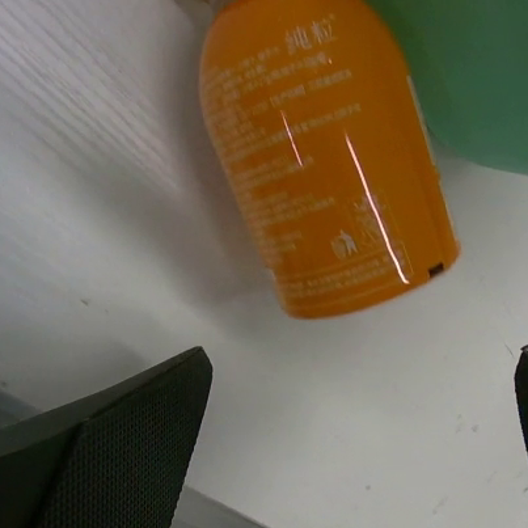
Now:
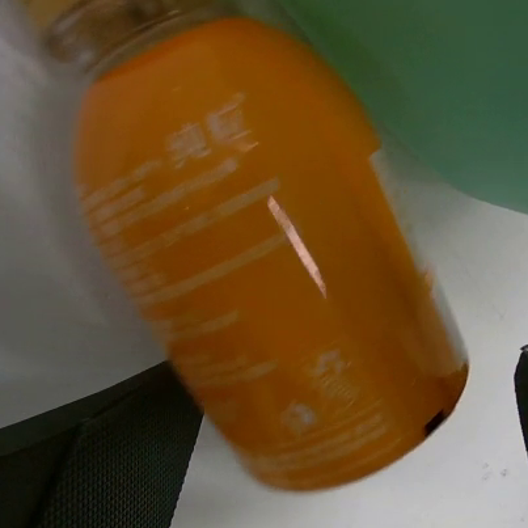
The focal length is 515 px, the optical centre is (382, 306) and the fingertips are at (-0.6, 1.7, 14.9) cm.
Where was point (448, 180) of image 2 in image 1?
[461, 150]
